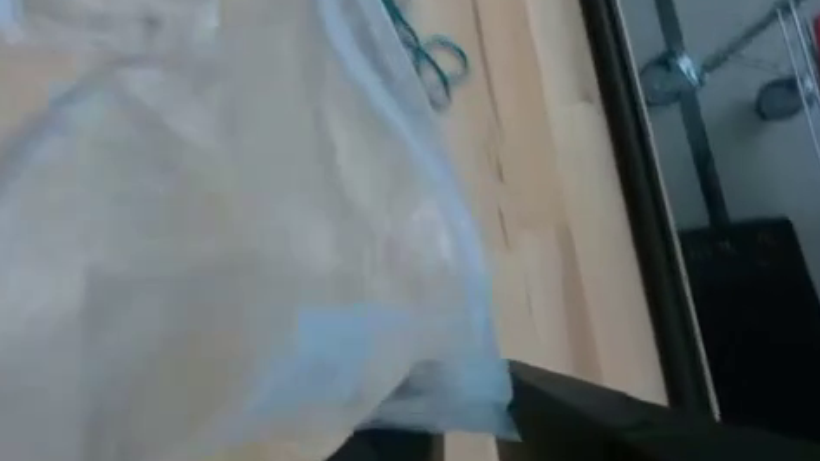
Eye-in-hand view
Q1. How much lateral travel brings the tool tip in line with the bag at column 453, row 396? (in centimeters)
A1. 0.4cm to the left.

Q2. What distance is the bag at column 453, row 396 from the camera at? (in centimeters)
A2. 9.1cm.

